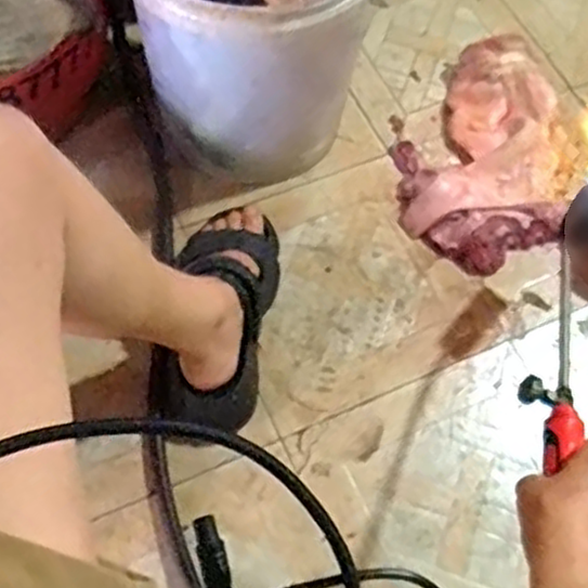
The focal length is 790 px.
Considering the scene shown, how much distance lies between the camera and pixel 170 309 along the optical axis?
0.716 m

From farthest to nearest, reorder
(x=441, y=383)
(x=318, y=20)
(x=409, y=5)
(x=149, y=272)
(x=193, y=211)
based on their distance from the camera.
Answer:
(x=409, y=5) > (x=193, y=211) > (x=441, y=383) > (x=318, y=20) > (x=149, y=272)

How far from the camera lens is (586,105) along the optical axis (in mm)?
1176

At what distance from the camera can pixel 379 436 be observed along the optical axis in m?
0.892

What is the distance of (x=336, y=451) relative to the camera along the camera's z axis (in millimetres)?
879

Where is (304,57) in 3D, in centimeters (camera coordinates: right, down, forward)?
(1.2, -25.1, 83.4)

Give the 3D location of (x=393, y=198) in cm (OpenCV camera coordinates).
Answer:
(13.5, -12.9, 106.5)

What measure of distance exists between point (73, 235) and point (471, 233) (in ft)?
1.962

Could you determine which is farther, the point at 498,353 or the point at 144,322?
the point at 498,353

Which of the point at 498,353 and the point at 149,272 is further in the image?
the point at 498,353

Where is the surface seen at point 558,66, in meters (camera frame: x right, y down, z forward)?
(0.408, -0.352, 1.214)

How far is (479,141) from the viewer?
1.087 meters

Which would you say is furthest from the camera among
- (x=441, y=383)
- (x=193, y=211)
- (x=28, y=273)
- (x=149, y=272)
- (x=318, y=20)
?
(x=193, y=211)

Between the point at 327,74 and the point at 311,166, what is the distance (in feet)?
0.706

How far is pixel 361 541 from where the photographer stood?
2.743 ft

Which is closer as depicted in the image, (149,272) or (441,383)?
(149,272)

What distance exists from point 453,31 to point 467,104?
0.182 meters

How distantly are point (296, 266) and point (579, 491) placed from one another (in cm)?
54.6

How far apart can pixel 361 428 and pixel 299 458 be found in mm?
80

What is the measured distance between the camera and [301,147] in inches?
39.15

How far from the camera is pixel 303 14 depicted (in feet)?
2.577

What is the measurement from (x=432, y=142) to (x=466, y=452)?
0.452 metres

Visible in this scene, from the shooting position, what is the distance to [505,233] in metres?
1.013
